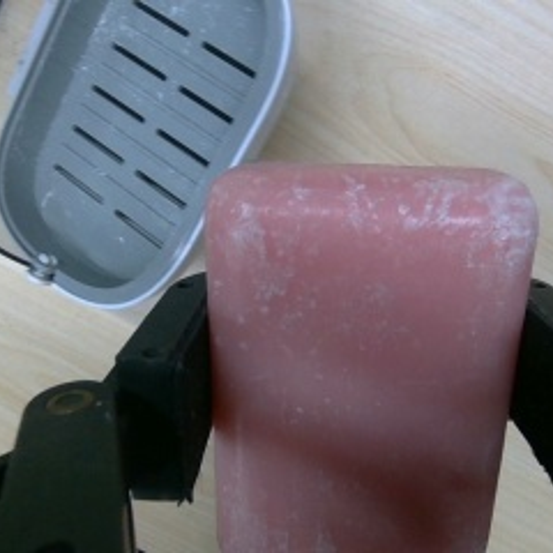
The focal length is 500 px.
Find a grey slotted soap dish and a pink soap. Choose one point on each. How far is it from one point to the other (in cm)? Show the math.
Grey slotted soap dish: pixel (134, 86), depth ≈ 17.6 cm
Pink soap: pixel (369, 259), depth ≈ 7.4 cm
Offset in the image plane ≈ 9.6 cm
Depth offset = 17.6 - 7.4 = 10.2 cm
Total distance = √(offset in the image plane² + depth offset²) = √(9.6² + 10.2²) = 14.0 cm
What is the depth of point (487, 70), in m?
0.197
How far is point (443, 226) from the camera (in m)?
0.073
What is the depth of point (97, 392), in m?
0.071
